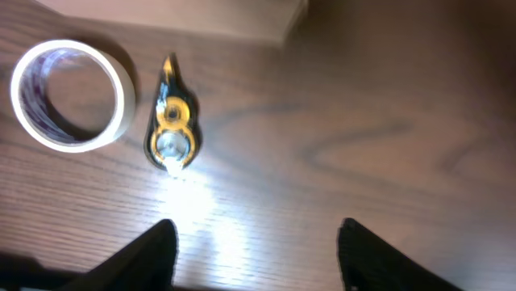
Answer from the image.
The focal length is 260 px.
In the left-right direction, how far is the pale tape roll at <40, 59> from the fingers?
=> 172 mm left or so.
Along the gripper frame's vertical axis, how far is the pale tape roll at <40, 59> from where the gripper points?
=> A correction of 47 mm up.
